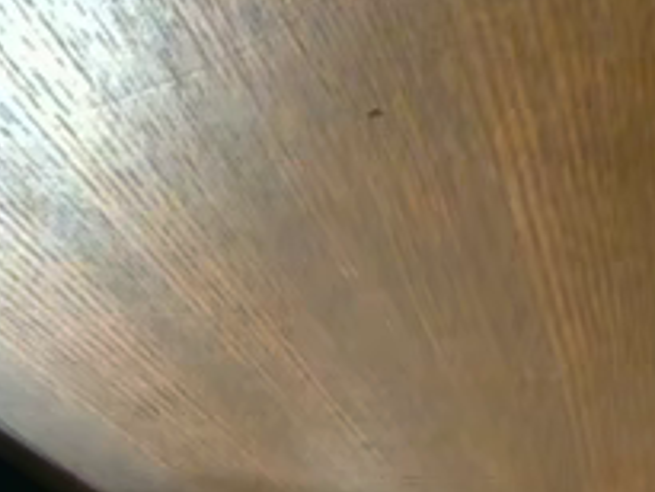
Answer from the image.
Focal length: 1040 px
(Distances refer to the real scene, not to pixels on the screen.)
Operator: Give me the direct distance from the spot at column 231, row 151 to the spot at column 62, row 295.
Robot: 5.9 cm
Operator: I want to know how far the spot at column 551, row 20 is from the camera.
Robot: 17.6 cm
Operator: At what distance from the camera does the spot at column 231, row 151 appear?
Robot: 20.0 cm
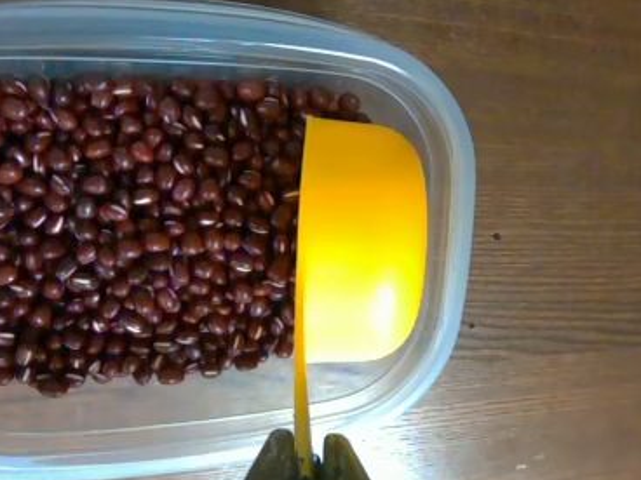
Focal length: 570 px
Operator: Give me the direct distance from the spot at column 13, row 40 to the spot at column 530, row 306.
Robot: 23.9 cm
Operator: I want to know how far the spot at column 140, row 173 is from the camera.
Robot: 16.5 cm
Operator: At what distance from the camera does the spot at column 553, row 348 appear?
Robot: 28.4 cm
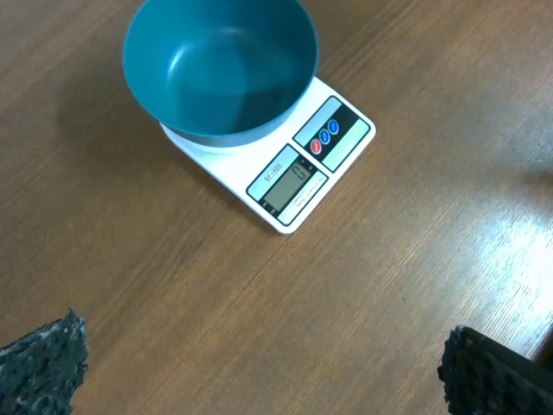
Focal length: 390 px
Operator: Give me the direct distance from the spot at column 112, row 105 to the spot at column 496, row 238.
Robot: 43.5 cm
Operator: I want to know how far the spot at column 31, row 378 is from the camera.
Robot: 7.5 cm
Operator: At what distance from the camera does the spot at column 294, row 96 appear?
Robot: 36.1 cm
